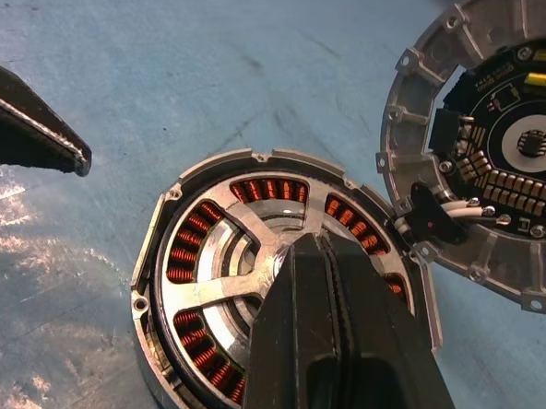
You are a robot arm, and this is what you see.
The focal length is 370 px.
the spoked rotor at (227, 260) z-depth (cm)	10.8
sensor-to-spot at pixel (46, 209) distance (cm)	12.9
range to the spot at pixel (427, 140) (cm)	12.0
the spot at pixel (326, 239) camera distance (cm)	9.8
